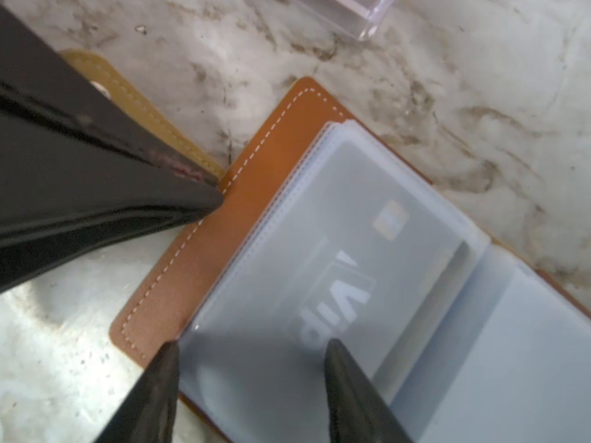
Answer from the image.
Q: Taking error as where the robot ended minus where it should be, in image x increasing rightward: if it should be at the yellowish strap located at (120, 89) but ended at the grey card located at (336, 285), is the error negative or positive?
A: positive
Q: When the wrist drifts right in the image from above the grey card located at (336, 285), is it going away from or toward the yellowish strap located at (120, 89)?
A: away from
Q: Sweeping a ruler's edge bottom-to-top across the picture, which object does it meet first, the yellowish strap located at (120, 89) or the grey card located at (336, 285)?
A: the grey card
